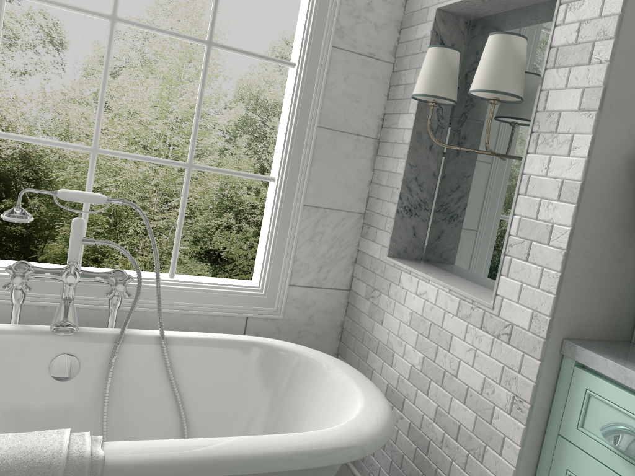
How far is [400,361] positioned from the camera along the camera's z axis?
225cm

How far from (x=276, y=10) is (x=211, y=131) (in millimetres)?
1871

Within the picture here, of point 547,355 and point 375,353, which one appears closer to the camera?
point 547,355

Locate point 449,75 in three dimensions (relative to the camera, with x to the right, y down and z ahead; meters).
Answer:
(0.51, -0.54, 2.13)

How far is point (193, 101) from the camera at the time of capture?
7.24 metres

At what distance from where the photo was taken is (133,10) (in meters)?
6.79

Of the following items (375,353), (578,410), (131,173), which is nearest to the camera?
(578,410)

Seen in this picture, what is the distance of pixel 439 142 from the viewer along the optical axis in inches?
86.9

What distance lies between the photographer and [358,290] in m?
2.64

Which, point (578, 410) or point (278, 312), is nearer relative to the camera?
point (578, 410)

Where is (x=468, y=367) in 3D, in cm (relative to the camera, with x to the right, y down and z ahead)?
(52, 52, 188)

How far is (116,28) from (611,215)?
653 cm

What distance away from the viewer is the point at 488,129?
1.89 meters

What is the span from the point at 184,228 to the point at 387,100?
17.5 ft

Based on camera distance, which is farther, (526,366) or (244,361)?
(244,361)

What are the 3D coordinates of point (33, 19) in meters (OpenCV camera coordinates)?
(-3.31, -2.28, 6.40)

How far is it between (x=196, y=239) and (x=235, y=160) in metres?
1.21

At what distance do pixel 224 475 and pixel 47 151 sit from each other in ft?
20.6

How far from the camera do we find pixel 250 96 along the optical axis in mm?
7518

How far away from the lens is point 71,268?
6.61ft

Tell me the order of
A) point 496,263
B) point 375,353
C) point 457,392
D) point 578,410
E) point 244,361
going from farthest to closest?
point 375,353 → point 244,361 → point 496,263 → point 457,392 → point 578,410

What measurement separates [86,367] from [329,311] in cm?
114

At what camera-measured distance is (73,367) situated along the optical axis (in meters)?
1.98
